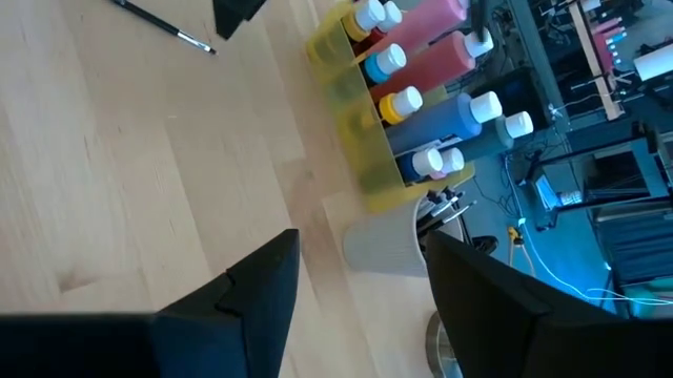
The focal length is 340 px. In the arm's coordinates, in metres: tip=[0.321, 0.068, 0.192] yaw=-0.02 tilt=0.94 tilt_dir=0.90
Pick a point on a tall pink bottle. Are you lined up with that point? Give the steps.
Tall pink bottle: at (443, 62)
Spot straight below the gripper: (176, 280)
Offset right in the image ≈ 0.233 m
Offset up in the image ≈ 0.257 m
Image right, in the arm's axes = (cos(yaw), sin(yaw)) = (cos(-0.02), sin(-0.02)) = (1.000, -0.020)
Image up, in the arm's axes = (-sin(yaw), cos(yaw)) = (0.020, 1.000)
Move = offset right × image right + offset up × image up = 0.233 × (1.000, -0.020) + 0.257 × (0.020, 1.000) = (0.238, 0.252) m
Target = tip + move = (0.321, 0.068) + (0.238, 0.252) = (0.559, 0.320) m
Length of the move = √(0.238² + 0.252²) = 0.347 m
Lined up (within 0.02 m)? 0.347 ≥ 0.02, so no
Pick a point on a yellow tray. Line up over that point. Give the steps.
Yellow tray: at (386, 193)
Spot straight below the gripper: (176, 280)
Offset right in the image ≈ 0.208 m
Offset up in the image ≈ 0.106 m
Image right, in the arm's axes = (cos(yaw), sin(yaw)) = (cos(-0.02), sin(-0.02)) = (1.000, -0.020)
Image up, in the arm's axes = (-sin(yaw), cos(yaw)) = (0.020, 1.000)
Move = offset right × image right + offset up × image up = 0.208 × (1.000, -0.020) + 0.106 × (0.020, 1.000) = (0.210, 0.102) m
Target = tip + move = (0.321, 0.068) + (0.210, 0.102) = (0.531, 0.170) m
Length of the move = √(0.210² + 0.102²) = 0.233 m
Lined up before the move (within 0.02 m)? 0.233 ≥ 0.02, so no
